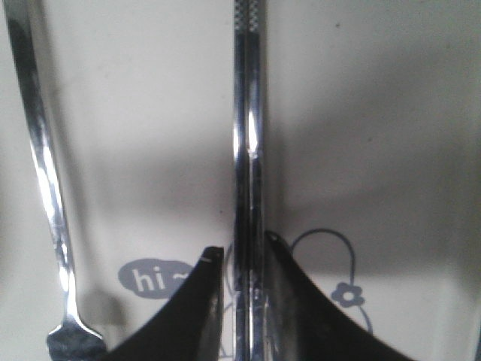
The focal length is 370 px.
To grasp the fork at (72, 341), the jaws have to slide left.
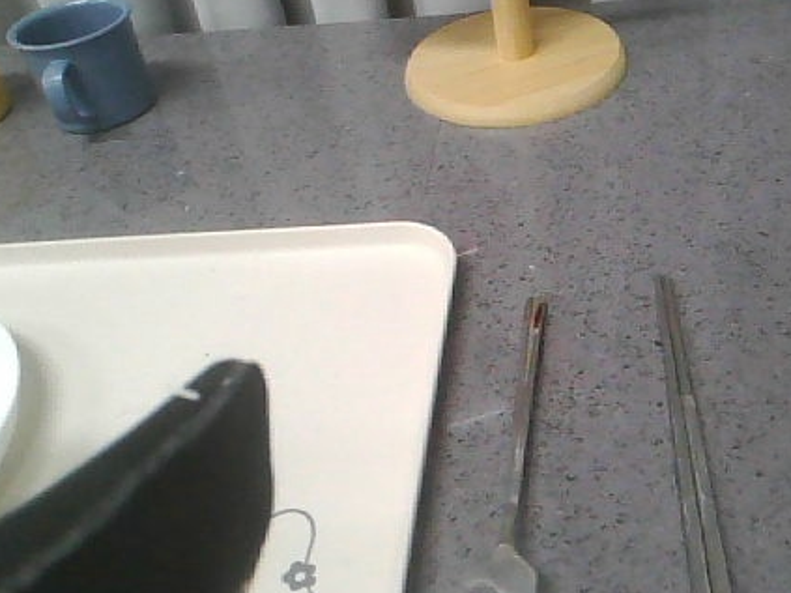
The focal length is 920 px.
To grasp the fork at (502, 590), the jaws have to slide left.
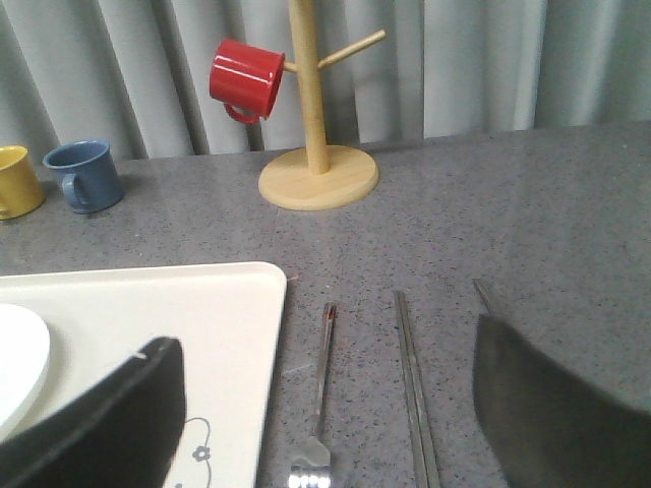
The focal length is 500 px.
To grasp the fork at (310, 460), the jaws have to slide left.
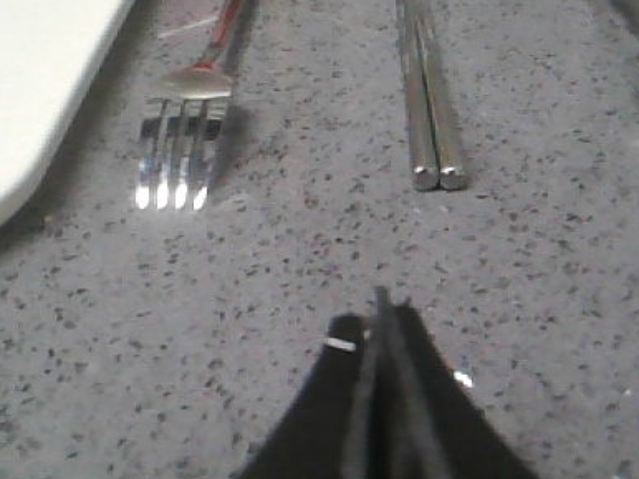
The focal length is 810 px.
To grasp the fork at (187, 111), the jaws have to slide left.
